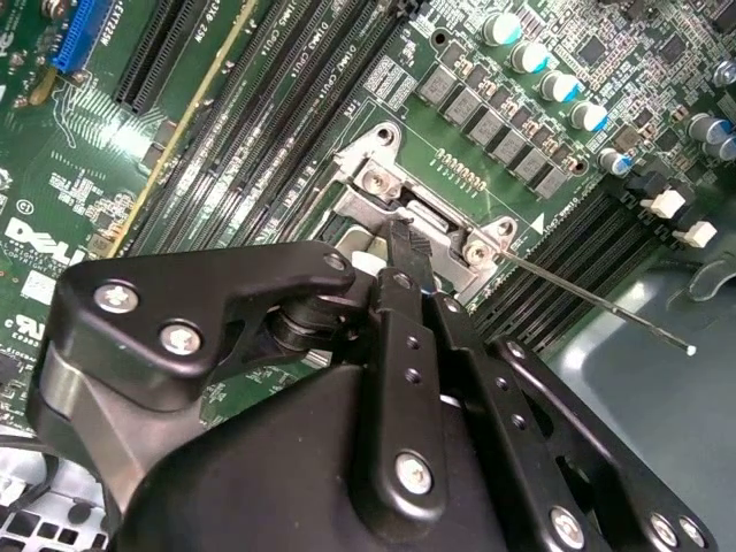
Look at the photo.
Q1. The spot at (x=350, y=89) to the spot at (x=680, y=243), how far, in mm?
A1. 127 millimetres

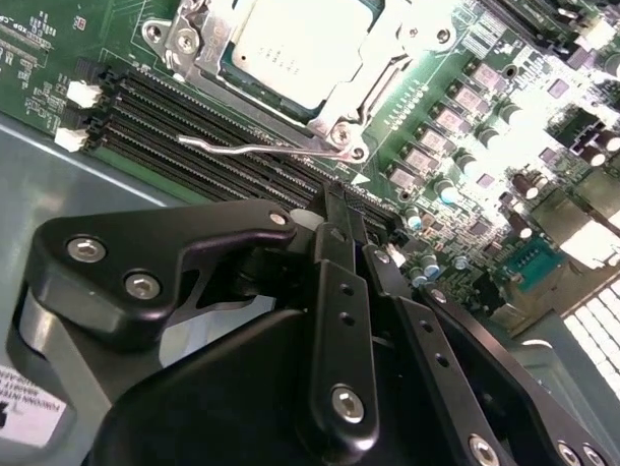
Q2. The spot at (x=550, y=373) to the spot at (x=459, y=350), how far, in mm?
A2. 94 millimetres

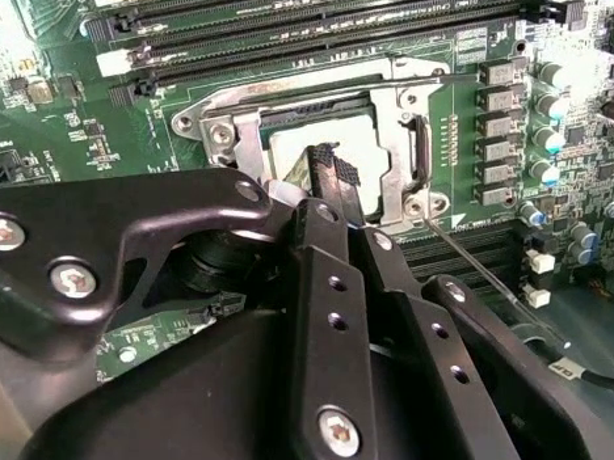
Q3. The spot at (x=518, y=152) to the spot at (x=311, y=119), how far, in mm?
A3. 89 millimetres

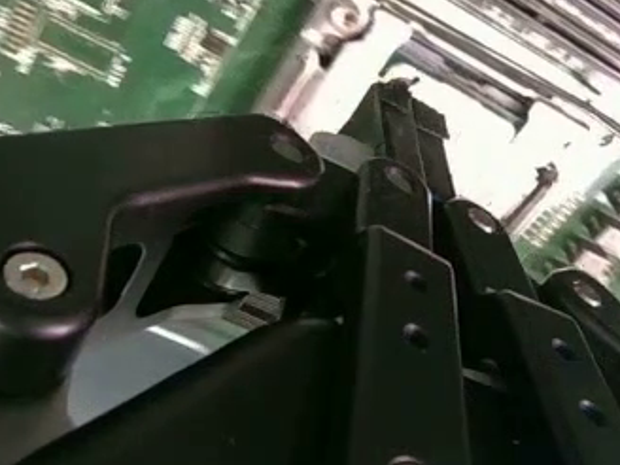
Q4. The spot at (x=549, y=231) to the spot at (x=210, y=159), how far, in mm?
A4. 147 millimetres

